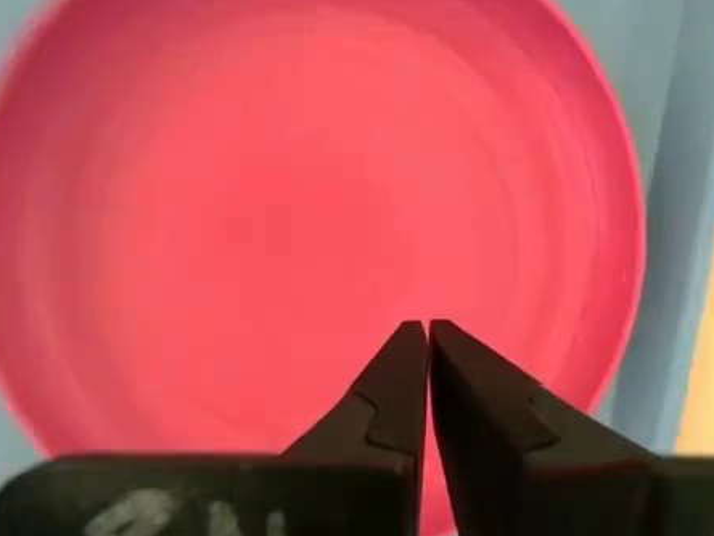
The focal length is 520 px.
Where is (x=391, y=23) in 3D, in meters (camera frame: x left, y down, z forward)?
(-0.013, -0.093, 0.196)

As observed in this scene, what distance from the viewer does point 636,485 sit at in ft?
0.12

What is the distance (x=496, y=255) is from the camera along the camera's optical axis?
0.705ft

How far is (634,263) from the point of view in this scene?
8.31 inches

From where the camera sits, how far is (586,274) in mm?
217

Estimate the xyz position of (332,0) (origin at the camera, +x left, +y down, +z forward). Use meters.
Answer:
(0.009, -0.102, 0.196)

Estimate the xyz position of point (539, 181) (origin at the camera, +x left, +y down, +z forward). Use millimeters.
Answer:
(-74, -35, 209)

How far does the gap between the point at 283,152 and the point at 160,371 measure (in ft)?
0.33

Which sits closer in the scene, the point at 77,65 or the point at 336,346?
the point at 77,65

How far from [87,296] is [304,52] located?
0.13 meters

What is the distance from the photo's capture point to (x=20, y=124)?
18.4 cm

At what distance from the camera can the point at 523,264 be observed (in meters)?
0.21

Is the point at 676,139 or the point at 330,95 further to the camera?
the point at 676,139

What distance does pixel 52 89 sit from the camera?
18.5 centimetres

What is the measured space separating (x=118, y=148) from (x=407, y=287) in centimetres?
12.5

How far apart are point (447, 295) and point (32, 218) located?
162mm

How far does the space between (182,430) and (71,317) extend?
6.2 centimetres

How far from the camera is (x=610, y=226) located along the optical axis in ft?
0.70

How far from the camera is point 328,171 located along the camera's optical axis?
0.21m

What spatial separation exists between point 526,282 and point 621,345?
0.169 ft
